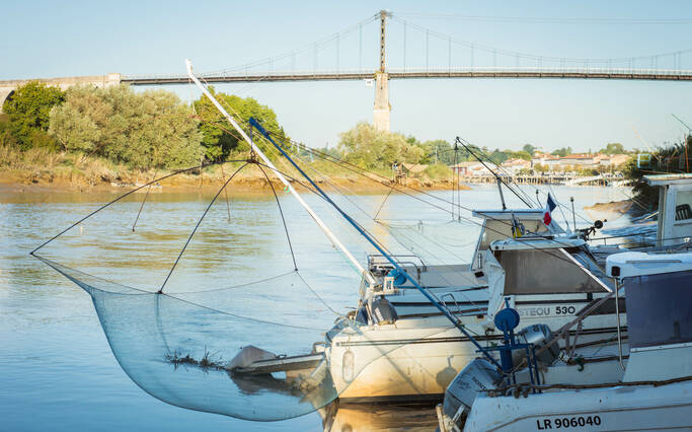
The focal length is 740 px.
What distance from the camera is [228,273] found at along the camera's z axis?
20.9m

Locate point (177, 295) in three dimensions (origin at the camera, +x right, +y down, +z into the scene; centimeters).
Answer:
(-290, 137, 1270)

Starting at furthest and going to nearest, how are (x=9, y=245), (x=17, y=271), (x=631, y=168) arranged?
(x=631, y=168) → (x=9, y=245) → (x=17, y=271)

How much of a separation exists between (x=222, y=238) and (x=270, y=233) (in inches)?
124

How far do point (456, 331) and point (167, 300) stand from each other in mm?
3814

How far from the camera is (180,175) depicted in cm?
6569

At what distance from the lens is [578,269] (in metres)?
8.75

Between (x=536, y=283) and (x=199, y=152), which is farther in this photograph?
(x=199, y=152)

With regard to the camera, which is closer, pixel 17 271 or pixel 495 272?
pixel 495 272

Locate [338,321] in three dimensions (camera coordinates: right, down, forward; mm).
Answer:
(-98, 1468, 10195)

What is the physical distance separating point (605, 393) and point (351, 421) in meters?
3.57

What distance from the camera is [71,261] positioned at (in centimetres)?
2214

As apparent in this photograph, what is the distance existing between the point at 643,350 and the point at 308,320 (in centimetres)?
825

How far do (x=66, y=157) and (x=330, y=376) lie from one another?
5594cm

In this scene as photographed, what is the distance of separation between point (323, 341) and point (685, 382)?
4.88 meters

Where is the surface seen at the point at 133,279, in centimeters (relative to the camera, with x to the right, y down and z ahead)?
(-546, 162, 1886)

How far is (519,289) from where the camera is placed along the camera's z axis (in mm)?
8695

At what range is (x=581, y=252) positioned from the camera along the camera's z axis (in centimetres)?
888

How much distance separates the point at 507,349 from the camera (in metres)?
7.13

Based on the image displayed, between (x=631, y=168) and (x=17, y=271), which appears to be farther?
(x=631, y=168)

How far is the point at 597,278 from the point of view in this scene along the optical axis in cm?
879

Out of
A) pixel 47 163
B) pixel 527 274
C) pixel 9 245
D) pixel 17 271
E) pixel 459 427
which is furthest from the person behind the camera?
pixel 47 163

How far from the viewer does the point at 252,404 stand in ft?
27.1
